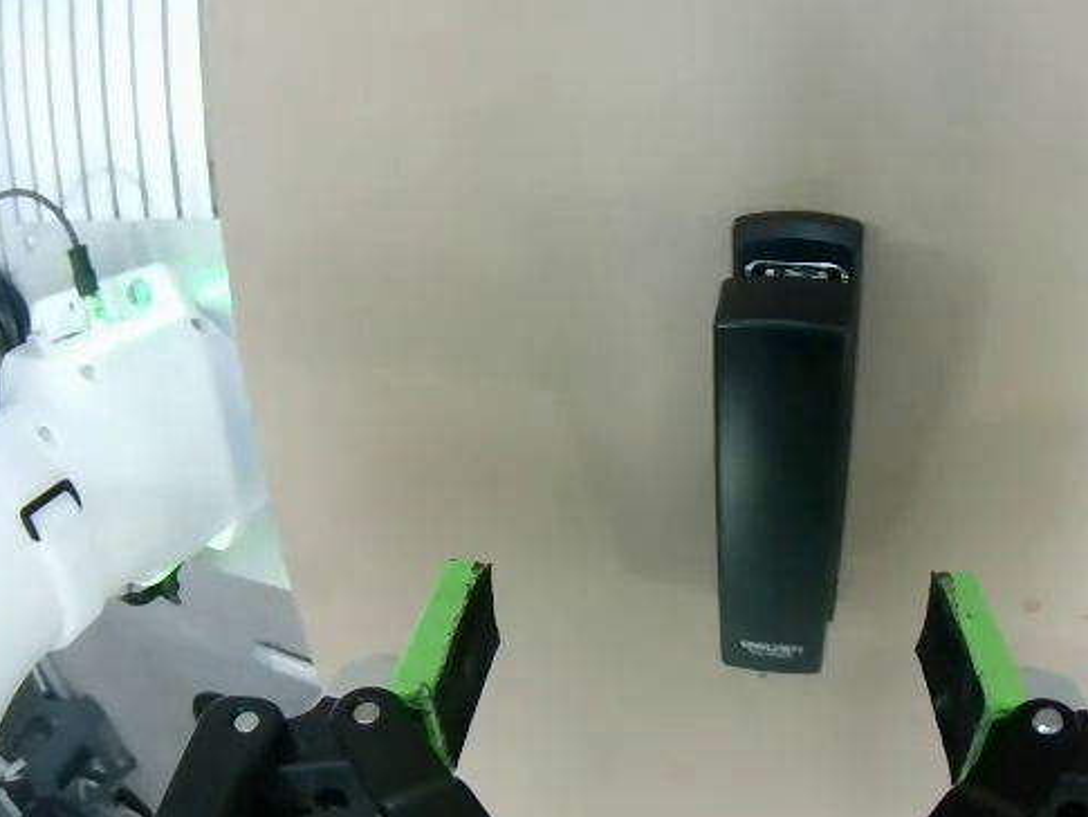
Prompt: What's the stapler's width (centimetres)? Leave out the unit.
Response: 2.8

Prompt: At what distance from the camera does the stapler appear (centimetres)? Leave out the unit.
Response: 16.6

